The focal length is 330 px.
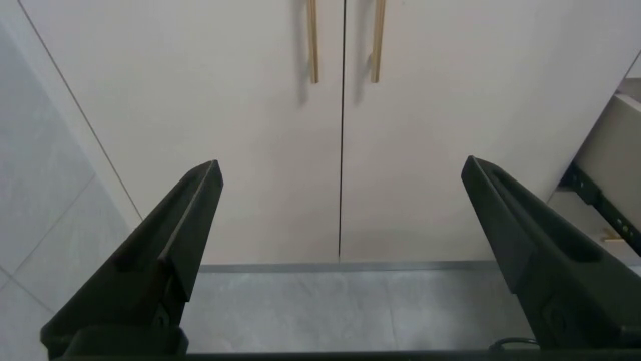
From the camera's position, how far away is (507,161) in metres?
0.559

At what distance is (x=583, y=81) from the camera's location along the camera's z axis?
1.505 ft

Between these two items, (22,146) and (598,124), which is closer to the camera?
(22,146)

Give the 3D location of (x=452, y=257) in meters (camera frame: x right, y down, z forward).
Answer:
(0.301, 0.165, 0.743)

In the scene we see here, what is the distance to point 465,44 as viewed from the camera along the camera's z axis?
0.426 metres

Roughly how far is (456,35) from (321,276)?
0.641 m

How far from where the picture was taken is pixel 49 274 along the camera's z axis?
1.595 feet

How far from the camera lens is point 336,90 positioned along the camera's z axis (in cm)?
47.2

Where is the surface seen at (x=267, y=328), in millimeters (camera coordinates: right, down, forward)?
(-123, 338, 769)

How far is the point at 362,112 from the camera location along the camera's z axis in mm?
496

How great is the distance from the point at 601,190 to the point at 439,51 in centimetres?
36.0

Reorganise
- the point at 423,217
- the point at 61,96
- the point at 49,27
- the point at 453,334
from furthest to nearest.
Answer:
the point at 453,334 > the point at 423,217 > the point at 61,96 > the point at 49,27

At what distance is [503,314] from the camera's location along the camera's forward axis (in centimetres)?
78.6

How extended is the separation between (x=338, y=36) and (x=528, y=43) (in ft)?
0.819

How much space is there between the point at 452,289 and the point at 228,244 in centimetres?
56.4

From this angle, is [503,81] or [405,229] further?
[405,229]

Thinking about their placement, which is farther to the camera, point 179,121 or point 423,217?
point 423,217

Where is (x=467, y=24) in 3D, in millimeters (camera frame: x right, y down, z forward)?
(185, -202, 409)

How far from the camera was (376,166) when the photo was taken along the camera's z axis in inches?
22.38

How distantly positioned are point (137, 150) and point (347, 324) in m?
0.583

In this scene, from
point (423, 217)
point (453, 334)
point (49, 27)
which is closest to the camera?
point (49, 27)

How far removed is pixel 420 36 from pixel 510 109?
0.190m

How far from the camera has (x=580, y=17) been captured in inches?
15.84
